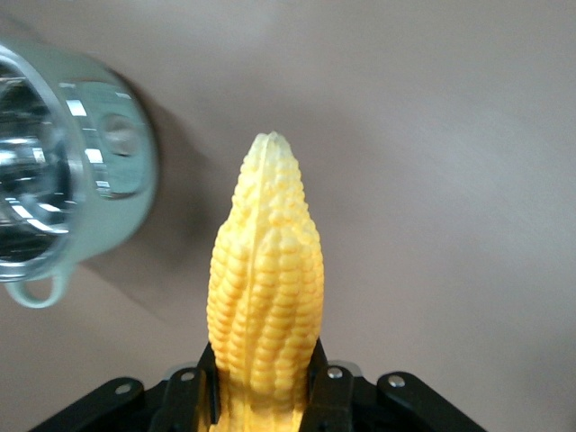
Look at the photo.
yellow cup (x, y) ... can't see any yellow cup
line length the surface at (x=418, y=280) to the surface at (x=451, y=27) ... 26 cm
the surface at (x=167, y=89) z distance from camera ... 41 cm
